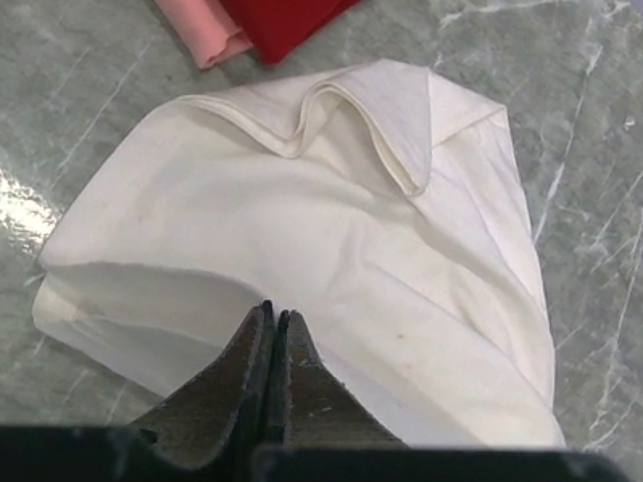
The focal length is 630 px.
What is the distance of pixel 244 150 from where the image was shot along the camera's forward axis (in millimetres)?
347

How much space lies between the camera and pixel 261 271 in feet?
1.14

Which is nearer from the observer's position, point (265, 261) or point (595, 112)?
point (265, 261)

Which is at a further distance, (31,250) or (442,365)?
(442,365)

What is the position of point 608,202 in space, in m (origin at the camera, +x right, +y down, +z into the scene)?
(0.224, -0.030, 0.497)

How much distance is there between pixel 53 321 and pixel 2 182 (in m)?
0.07

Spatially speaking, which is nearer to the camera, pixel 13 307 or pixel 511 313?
pixel 13 307

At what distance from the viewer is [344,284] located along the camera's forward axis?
37.5 cm

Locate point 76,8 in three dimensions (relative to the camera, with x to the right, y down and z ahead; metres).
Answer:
(-0.125, -0.118, 0.318)

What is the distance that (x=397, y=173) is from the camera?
1.163 feet

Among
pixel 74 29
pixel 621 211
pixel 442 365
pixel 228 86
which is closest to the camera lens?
pixel 74 29

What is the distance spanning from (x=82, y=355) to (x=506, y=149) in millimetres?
298

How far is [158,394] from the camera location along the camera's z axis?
0.32m

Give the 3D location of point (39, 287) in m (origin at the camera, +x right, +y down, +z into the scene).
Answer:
(-0.136, 0.023, 0.299)

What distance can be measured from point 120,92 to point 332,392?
0.27 metres

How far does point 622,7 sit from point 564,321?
0.27 metres

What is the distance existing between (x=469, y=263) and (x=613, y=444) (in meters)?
0.20

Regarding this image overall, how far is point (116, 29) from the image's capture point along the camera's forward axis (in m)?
0.33

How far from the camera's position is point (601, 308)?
1.593ft

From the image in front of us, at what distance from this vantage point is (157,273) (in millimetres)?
313

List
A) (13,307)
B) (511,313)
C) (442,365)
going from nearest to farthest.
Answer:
(13,307) → (442,365) → (511,313)

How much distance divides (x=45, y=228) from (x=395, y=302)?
20.3cm

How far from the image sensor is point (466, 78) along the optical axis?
0.44 meters
